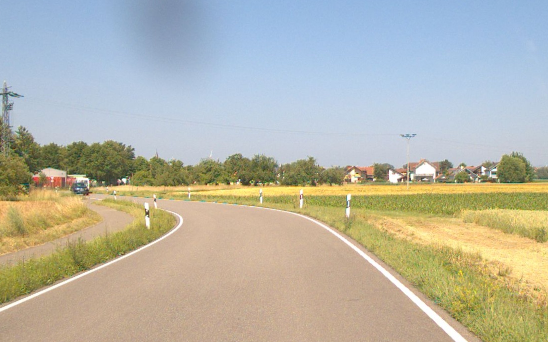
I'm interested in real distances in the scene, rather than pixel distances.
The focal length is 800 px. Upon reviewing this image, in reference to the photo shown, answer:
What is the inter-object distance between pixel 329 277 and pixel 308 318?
12.4ft

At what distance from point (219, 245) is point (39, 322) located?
11588 millimetres

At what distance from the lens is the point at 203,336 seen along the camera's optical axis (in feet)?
26.4

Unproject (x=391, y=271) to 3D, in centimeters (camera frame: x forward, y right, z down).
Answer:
(1326, 197, 160)

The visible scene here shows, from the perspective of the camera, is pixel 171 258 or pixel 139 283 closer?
pixel 139 283

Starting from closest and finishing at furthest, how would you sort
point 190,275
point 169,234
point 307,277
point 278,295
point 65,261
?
point 278,295, point 307,277, point 190,275, point 65,261, point 169,234

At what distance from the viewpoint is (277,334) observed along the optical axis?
317 inches

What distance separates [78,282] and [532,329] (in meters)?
8.82

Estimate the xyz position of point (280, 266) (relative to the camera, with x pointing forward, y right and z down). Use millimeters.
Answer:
(14722, 121, 1671)

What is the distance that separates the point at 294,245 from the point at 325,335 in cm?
1171

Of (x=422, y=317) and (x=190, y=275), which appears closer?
(x=422, y=317)

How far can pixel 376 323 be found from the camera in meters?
8.50

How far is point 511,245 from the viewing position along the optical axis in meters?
27.1

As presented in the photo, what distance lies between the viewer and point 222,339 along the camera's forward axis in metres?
7.87

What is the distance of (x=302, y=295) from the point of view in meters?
10.7

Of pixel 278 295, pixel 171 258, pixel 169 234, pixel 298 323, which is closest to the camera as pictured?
pixel 298 323

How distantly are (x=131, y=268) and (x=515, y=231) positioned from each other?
67.2 ft

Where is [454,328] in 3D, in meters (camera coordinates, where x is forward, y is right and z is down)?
(8.04, 1.83, 1.53)

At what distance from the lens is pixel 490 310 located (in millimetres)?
8162

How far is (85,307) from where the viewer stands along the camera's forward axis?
1071 centimetres

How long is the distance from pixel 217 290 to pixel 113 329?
2.91m

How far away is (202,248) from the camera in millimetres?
20404
